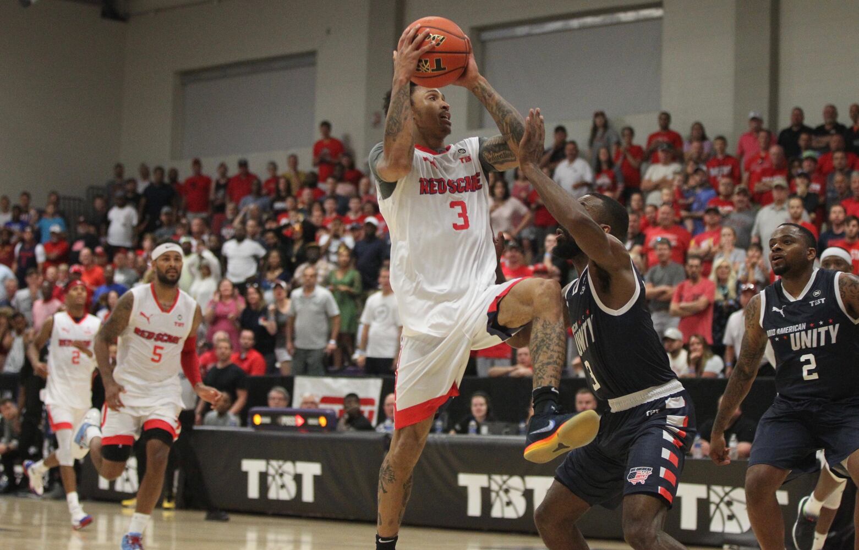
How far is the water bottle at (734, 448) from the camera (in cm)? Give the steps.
Endpoints: (732, 433), (734, 459)
Real size ~ 24.4 cm
Size in the image = sqrt((734 - 732)**2 + (459 - 433)**2) = 26 px
Focal length ~ 1100 px
Depth = focal length * real size / size in the image = 1100 * 24.4 / 26 = 1032.3 cm
